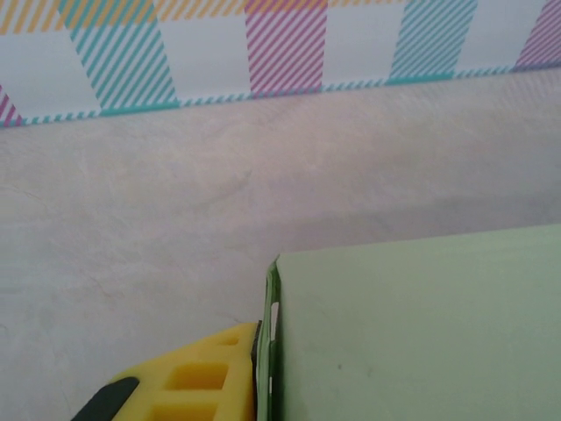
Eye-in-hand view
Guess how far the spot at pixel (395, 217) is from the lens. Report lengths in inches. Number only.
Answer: 10.5
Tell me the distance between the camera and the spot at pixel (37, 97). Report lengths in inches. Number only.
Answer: 14.7
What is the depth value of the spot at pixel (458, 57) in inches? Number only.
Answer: 16.8
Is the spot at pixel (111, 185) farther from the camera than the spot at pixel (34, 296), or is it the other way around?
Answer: spot at pixel (111, 185)
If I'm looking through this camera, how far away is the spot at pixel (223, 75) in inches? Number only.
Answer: 15.5
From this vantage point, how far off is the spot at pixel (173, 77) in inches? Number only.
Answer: 15.1
